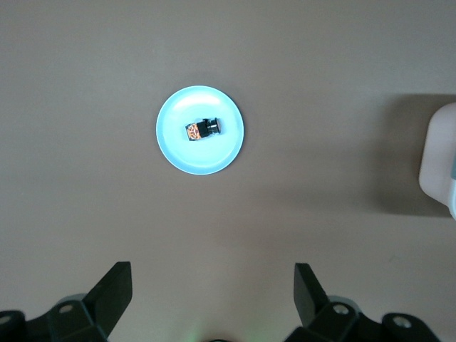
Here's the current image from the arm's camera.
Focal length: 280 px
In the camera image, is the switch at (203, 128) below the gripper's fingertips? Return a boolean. False.
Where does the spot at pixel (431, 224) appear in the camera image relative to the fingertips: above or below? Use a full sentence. The spot at pixel (431, 224) appears above the fingertips in the camera image.
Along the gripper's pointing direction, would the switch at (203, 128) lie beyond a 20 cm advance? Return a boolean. true
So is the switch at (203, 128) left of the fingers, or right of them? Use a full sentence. Relative to my fingers, the switch at (203, 128) is on my left.
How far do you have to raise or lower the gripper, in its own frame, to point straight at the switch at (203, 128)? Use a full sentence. The TCP, moving up or down in the end effector's frame to center on the switch at (203, 128), needs to go 11.9 cm up.
